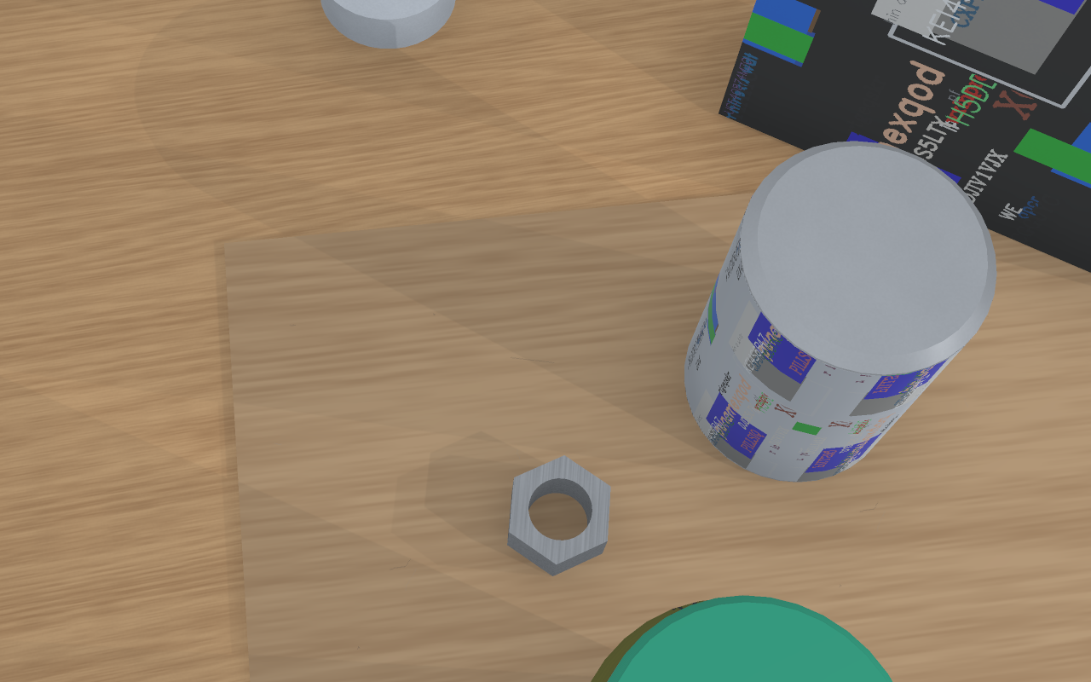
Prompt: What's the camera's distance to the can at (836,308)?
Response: 38.3 cm.

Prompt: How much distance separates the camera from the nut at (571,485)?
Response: 46.0 cm.

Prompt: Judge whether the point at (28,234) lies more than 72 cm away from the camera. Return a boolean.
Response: False

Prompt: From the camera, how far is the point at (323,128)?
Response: 52.3 cm.

